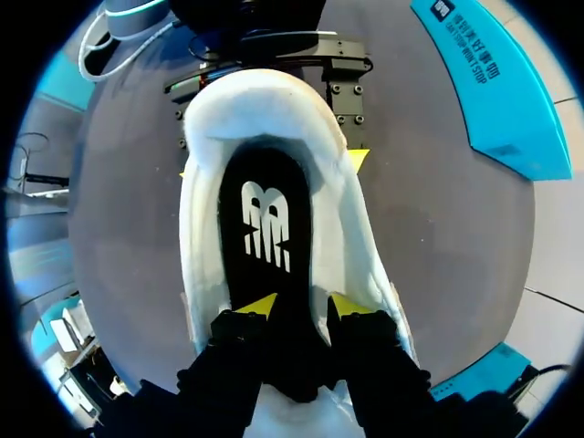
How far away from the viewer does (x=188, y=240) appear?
7.4 centimetres

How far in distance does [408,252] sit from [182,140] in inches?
8.21

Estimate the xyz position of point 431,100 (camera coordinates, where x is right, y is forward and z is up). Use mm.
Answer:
(151, 158, 149)

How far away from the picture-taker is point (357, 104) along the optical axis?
0.098 metres

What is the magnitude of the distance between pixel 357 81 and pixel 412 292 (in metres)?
0.198

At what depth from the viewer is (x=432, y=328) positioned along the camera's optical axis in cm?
18.0

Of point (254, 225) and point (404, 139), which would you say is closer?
point (254, 225)

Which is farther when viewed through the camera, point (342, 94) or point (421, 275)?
point (421, 275)

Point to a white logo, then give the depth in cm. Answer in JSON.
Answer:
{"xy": [264, 228], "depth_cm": 11.1}

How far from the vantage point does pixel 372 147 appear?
15.8 centimetres

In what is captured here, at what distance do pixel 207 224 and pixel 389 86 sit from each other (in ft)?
0.706

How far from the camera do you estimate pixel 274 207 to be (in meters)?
0.111

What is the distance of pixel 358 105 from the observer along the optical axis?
0.098 metres

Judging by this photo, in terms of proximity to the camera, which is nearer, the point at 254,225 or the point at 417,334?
the point at 254,225

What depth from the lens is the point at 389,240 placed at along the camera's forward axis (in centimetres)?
16.6

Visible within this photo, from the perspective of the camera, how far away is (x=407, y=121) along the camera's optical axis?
0.519 ft

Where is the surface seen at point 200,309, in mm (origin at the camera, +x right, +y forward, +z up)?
(-50, 75, -41)

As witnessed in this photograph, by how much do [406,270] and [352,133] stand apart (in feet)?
0.461
